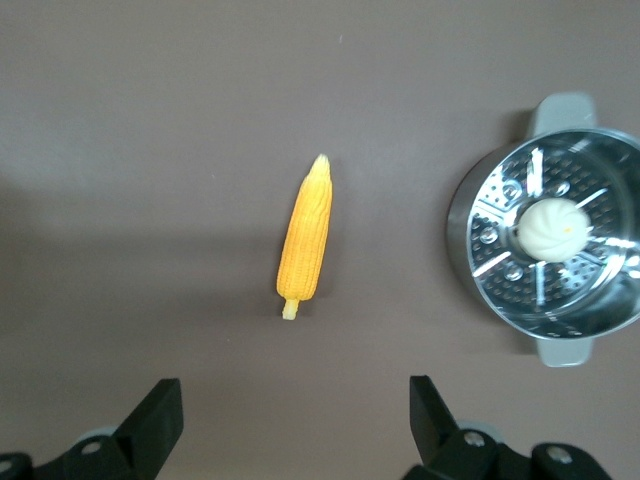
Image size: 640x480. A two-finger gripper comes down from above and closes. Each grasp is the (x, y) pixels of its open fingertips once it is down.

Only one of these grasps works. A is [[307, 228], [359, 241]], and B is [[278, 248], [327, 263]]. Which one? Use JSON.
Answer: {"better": "B", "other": "finger_hits_object"}

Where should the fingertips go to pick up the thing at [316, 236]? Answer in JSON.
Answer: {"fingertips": [[279, 232], [333, 245]]}

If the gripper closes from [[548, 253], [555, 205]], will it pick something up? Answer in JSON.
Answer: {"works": false, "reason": "too_narrow"}

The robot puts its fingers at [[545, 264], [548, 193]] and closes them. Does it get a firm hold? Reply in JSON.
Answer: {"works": true}

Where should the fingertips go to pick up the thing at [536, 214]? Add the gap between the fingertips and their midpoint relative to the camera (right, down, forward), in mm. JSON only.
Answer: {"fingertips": [[538, 264], [557, 193]], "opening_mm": 90, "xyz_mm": [279, -15, 476]}

